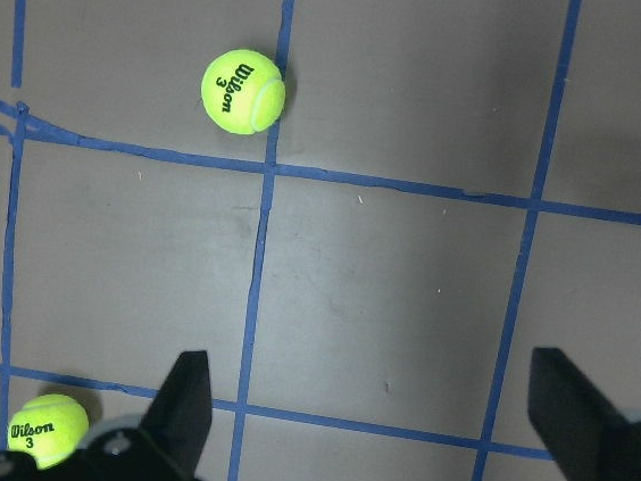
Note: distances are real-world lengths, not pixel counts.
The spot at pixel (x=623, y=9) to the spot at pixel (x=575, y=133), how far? roughly 10.6 cm
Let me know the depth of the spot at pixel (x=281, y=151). roughly 47.4 cm
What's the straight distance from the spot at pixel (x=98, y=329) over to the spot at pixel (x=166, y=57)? roughly 26.3 cm
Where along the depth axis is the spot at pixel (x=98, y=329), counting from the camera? roughly 51.8 cm
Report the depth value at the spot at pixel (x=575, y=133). roughly 45.3 cm
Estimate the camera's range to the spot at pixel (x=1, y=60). roughly 47.7 cm
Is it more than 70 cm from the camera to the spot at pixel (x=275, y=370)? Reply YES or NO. NO
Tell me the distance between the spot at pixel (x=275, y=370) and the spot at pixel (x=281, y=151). roughly 20.7 cm
